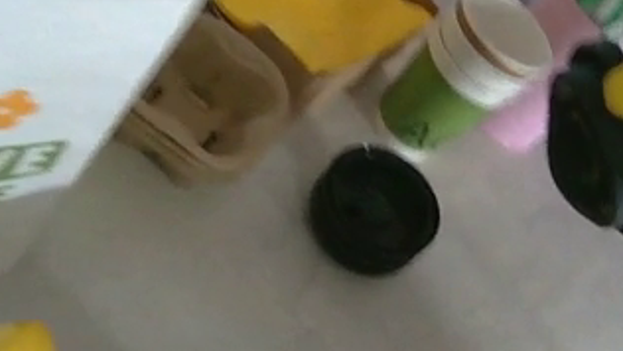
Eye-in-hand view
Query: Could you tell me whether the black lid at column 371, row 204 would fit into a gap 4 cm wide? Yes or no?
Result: No.
